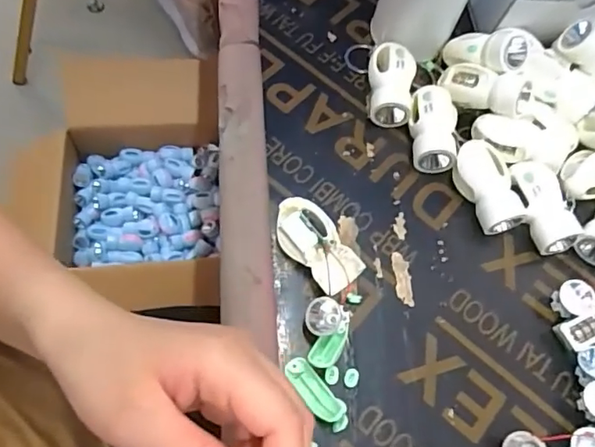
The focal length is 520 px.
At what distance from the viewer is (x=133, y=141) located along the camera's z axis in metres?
1.043

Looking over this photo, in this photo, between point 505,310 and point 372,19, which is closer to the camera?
point 505,310

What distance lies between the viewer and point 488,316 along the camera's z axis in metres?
0.338

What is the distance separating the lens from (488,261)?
35.8 centimetres

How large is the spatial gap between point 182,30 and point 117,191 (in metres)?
0.511

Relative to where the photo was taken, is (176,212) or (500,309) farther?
(176,212)

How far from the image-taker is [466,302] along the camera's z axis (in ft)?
1.121

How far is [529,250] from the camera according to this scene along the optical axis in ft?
1.188

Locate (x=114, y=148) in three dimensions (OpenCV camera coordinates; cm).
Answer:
(-37.0, -15.2, 105.1)

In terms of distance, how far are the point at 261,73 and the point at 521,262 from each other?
0.234 meters

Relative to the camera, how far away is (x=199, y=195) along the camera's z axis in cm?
102.7

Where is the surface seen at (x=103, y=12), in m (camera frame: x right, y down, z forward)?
(-0.506, -0.549, 1.357)

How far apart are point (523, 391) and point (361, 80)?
0.252 metres

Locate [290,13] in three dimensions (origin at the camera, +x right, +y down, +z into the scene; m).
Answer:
(-0.006, -0.176, 0.438)

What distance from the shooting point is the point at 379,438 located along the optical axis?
0.299 m

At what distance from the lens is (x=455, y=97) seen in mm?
386

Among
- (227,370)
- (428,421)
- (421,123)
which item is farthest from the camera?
(421,123)

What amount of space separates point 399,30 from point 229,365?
32.0 centimetres

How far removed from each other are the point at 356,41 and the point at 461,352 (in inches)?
10.26

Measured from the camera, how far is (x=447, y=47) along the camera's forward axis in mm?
414

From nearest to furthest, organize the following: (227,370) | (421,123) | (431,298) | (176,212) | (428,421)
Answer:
(227,370) → (428,421) → (431,298) → (421,123) → (176,212)

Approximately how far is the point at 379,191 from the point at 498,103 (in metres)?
0.107

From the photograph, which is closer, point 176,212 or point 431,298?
point 431,298
